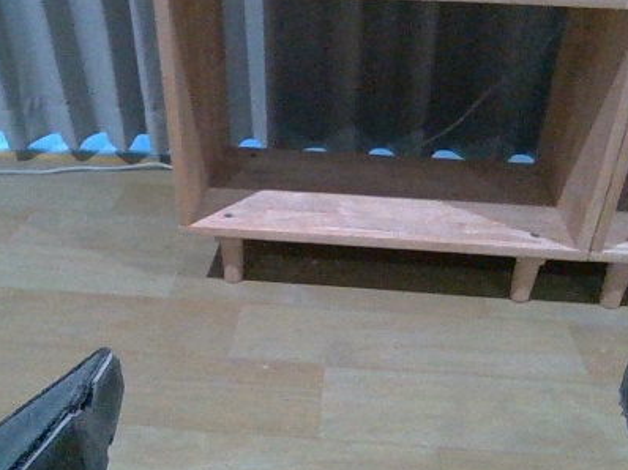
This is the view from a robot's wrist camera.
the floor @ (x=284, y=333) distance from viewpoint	899 mm.
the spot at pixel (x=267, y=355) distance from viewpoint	863 mm.
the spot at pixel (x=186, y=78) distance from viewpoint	888 mm.
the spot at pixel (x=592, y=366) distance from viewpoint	857 mm.
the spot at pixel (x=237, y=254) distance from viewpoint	974 mm.
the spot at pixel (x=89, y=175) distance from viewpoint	1279 mm.
